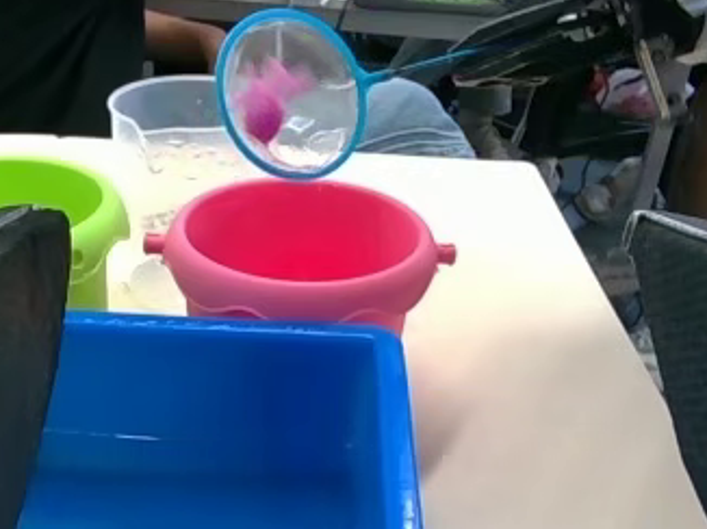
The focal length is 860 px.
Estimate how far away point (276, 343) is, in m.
0.317
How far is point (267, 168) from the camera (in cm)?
41.4
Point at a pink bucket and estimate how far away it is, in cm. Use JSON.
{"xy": [283, 250], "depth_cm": 41.9}
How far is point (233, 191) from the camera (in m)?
0.401
